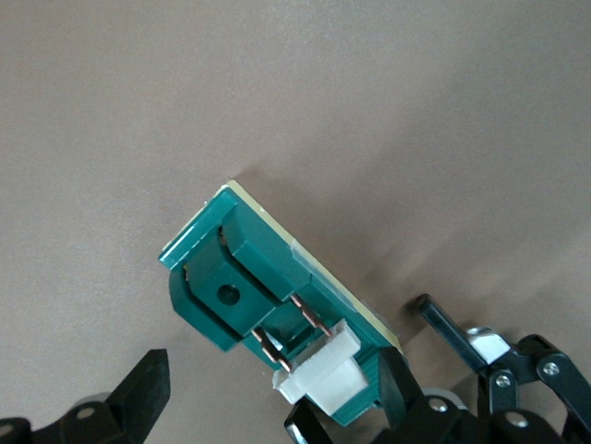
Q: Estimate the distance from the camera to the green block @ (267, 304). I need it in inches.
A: 5.3
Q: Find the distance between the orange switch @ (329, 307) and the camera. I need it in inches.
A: not in the image
